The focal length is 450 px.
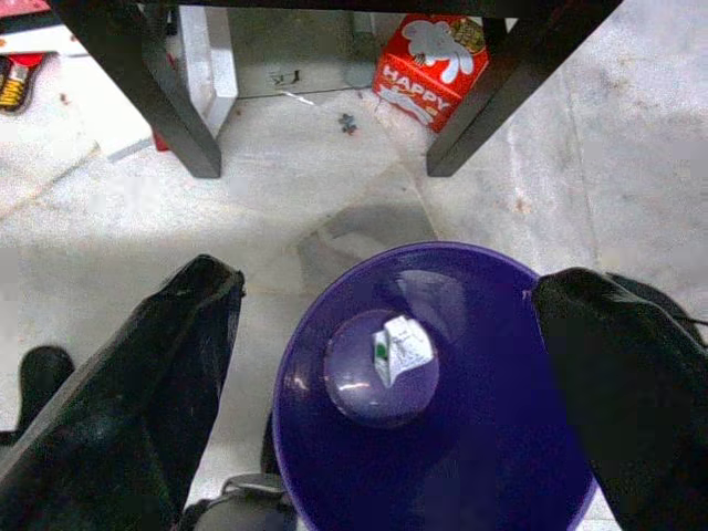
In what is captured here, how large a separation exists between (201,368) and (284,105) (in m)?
0.630

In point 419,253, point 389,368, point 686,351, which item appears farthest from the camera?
point 389,368

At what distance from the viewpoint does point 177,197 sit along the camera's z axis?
24.78 inches

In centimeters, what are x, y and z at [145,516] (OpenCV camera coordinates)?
(-3.0, 3.6, 6.3)

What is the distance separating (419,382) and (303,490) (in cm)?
27.3

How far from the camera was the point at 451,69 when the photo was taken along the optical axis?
0.564 metres

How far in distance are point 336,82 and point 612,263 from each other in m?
0.494

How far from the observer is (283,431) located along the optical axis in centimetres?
37.2

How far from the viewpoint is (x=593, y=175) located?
67.8 centimetres

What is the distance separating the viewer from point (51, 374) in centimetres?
58.9

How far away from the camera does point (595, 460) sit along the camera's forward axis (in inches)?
3.19

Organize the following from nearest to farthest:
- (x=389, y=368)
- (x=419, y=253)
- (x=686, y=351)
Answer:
(x=686, y=351) < (x=419, y=253) < (x=389, y=368)

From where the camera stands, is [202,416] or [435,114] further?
[435,114]

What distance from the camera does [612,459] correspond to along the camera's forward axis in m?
0.076

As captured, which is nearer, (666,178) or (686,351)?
(686,351)

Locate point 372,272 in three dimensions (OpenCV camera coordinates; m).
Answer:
(0.018, 0.010, 0.434)

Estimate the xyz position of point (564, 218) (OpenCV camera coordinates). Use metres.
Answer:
(0.318, -0.066, 0.669)

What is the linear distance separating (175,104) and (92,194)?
271 mm

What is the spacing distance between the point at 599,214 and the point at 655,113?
0.190 m

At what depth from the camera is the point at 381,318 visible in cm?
61.3

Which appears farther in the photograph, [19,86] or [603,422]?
[19,86]

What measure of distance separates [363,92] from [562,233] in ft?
1.201

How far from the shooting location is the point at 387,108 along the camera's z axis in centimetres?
66.1
